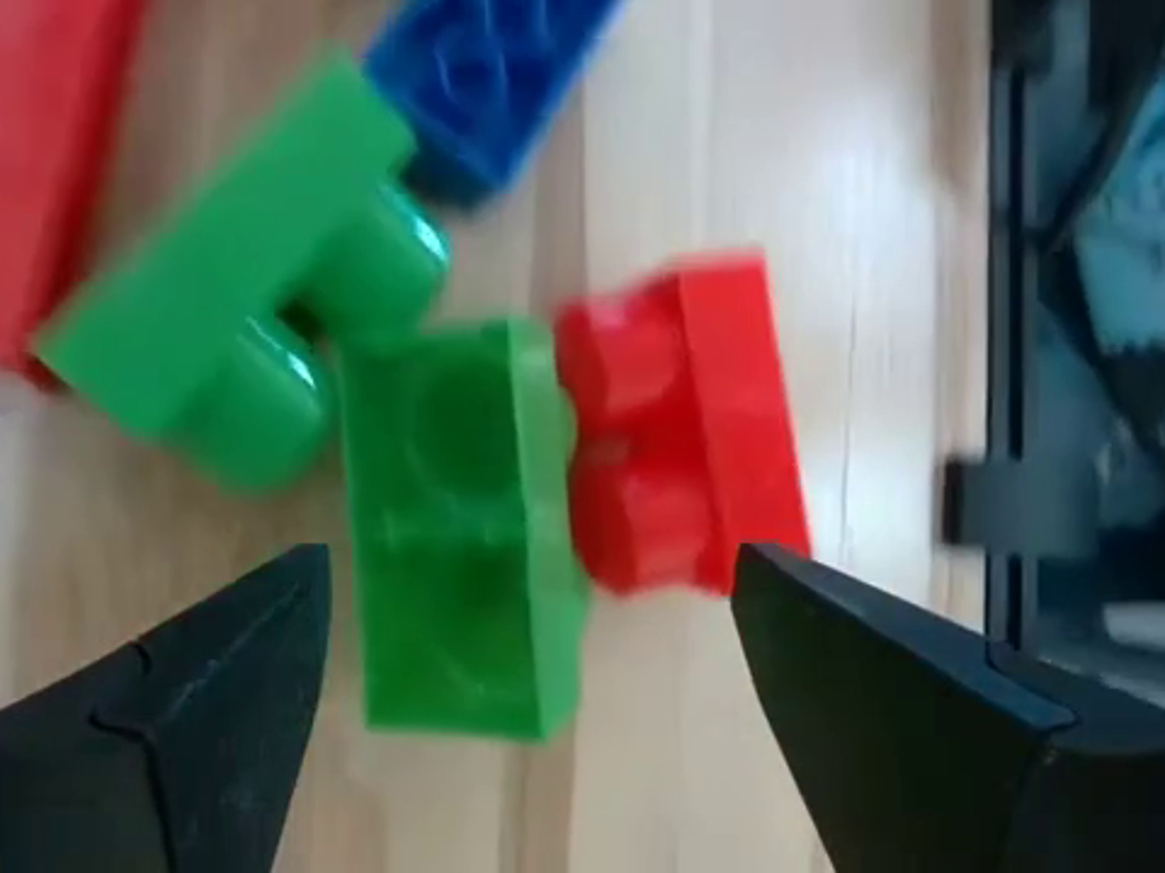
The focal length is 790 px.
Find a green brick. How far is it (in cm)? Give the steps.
Position in the image: (472, 580)
Edges: (451, 333), (484, 734)
Size in the image = √((484 - 451)² + (734 - 333)²) = 402 px
Physical size ≈ 6.1 cm
Depth = focal length · physical size / size in the image = 790 · 6.1 / 402 = 12.0 cm
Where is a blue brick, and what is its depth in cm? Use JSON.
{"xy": [476, 61], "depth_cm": 14.2}
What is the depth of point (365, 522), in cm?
12.4
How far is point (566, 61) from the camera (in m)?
0.146
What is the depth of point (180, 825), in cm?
6.3
